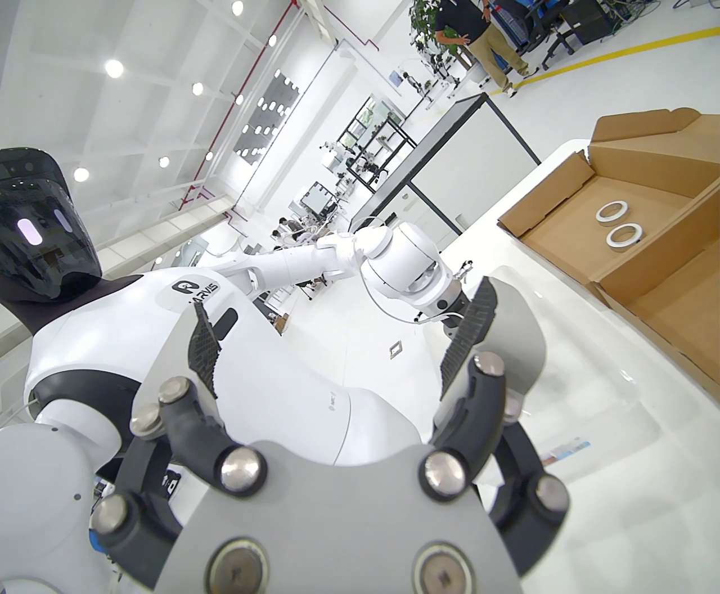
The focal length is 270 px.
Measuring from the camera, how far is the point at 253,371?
0.407m

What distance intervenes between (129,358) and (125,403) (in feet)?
0.167

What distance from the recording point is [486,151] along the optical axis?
929 millimetres

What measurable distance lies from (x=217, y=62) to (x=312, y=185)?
2471 mm

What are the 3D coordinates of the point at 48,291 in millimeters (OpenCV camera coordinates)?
(-411, 0, 364)

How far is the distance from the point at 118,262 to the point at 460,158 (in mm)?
5424

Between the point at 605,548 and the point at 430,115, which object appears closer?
the point at 605,548

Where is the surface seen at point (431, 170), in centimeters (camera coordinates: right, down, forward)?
(32.0, -43.4, 95.9)

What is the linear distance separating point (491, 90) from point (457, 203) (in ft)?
15.437

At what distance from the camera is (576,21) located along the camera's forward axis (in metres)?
2.343

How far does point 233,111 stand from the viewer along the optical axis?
208.55 inches

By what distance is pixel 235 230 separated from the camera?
5844 mm

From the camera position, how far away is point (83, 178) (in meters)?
3.636

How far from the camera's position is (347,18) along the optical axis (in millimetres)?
4686

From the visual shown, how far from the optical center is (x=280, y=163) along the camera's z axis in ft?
18.503

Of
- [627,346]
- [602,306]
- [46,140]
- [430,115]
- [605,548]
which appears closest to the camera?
[605,548]

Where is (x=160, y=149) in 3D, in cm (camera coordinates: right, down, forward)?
(-306.1, -237.2, 445.5)

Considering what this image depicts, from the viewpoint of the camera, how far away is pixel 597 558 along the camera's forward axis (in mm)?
222

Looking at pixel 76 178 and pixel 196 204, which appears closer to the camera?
pixel 76 178

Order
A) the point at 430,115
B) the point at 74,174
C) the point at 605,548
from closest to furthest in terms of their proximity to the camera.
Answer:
the point at 605,548 < the point at 74,174 < the point at 430,115

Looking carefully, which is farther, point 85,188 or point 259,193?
point 259,193

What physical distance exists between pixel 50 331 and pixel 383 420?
20.05 inches

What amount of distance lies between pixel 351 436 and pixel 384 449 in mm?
62
